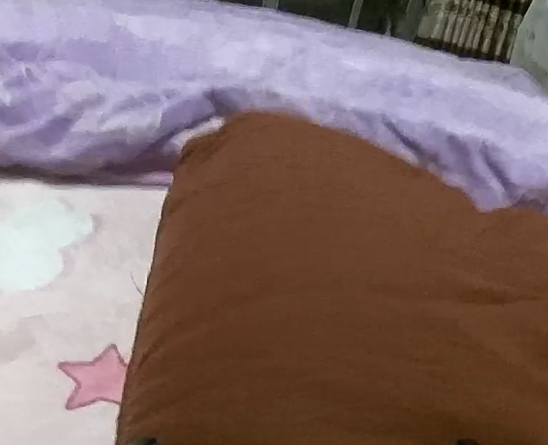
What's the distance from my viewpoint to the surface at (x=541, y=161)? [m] 0.554
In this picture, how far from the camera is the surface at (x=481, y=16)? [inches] 91.5
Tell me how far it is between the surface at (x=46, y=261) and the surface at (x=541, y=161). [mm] 511
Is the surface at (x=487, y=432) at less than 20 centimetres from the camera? Yes
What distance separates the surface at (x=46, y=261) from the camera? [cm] 35.2
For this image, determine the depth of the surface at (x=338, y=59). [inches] 29.2
